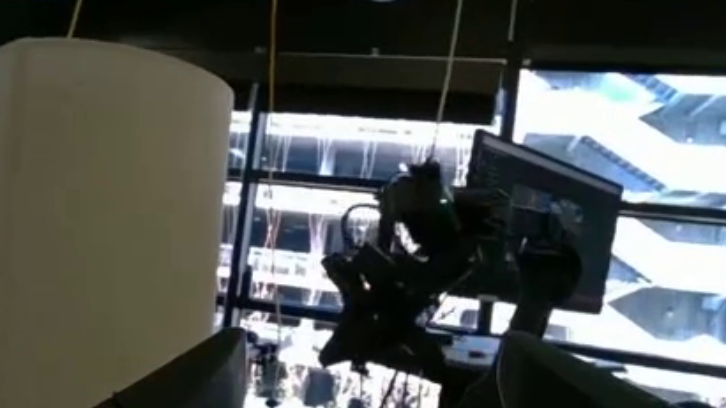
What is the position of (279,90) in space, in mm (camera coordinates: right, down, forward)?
(-511, -680, 3510)

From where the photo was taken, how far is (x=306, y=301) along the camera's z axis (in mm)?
3344

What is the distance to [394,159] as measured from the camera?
10.964ft

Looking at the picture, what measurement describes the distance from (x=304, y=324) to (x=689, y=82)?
240.1cm

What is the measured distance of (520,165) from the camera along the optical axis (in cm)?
129.3

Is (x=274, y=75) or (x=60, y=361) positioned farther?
(x=274, y=75)

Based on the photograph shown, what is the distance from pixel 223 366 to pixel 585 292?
1.501m

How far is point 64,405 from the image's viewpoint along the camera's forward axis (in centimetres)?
30.3

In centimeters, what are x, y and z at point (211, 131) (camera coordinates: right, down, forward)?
(-9.8, -4.6, 36.4)

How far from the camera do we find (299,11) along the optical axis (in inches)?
137.21

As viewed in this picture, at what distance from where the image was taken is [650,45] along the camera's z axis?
310.8 centimetres

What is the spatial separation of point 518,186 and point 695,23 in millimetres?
2389

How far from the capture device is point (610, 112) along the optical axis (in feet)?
10.308

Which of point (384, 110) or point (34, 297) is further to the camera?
point (384, 110)

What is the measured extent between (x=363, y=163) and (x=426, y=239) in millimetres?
2797

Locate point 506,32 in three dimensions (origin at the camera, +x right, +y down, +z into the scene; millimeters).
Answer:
(764, -919, 3251)

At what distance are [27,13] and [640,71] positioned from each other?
149.56 inches

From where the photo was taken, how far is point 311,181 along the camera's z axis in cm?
344.8

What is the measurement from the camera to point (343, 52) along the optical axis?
3397mm

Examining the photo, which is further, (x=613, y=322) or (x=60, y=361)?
(x=613, y=322)

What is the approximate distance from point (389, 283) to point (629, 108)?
9.615ft

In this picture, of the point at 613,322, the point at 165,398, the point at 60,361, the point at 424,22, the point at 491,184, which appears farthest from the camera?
the point at 424,22

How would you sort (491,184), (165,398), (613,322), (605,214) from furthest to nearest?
(613,322) > (605,214) > (491,184) > (165,398)
